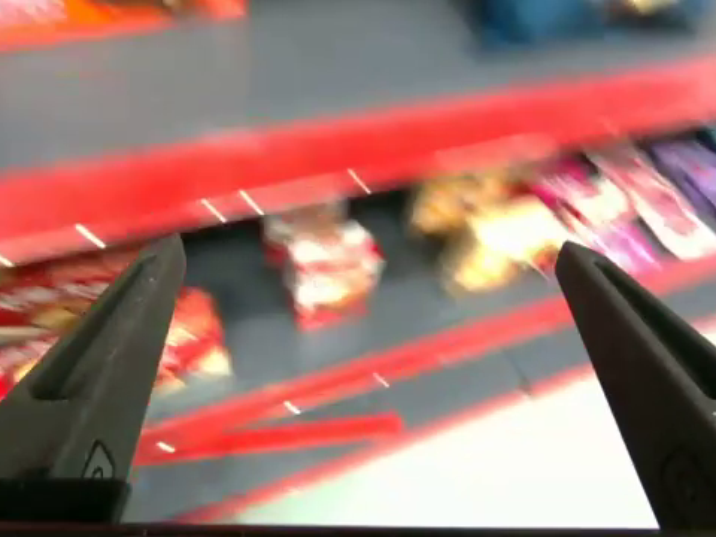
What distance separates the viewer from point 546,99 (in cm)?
31.5

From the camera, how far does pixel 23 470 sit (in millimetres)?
63

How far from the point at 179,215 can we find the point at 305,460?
76.3 cm

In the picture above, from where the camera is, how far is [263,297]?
0.632 m

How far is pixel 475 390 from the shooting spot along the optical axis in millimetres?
980

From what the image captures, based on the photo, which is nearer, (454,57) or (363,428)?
(454,57)

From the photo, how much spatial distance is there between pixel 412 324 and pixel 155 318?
569mm

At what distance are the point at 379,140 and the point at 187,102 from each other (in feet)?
0.351

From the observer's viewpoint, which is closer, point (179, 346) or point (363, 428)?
point (179, 346)

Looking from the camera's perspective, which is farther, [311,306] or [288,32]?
[311,306]

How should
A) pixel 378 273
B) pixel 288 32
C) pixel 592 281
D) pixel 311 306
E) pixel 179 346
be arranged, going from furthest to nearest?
1. pixel 378 273
2. pixel 311 306
3. pixel 179 346
4. pixel 288 32
5. pixel 592 281

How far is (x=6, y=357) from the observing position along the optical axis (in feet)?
1.468

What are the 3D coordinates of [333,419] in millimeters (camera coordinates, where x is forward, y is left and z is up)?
(909, 47, -282)

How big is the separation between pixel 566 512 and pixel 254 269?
80.6 centimetres

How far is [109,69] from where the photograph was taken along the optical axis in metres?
0.262

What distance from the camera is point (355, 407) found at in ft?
3.031

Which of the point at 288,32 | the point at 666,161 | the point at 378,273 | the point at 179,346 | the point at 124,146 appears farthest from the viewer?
the point at 666,161

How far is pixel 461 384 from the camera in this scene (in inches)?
38.59

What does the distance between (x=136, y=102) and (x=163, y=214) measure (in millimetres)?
62

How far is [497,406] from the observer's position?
0.981m

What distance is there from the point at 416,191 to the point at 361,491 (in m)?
0.602

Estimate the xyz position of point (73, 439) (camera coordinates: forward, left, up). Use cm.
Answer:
(6.9, 4.1, -2.5)

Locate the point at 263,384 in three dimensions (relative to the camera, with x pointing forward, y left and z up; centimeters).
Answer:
(58.1, 11.4, -13.9)
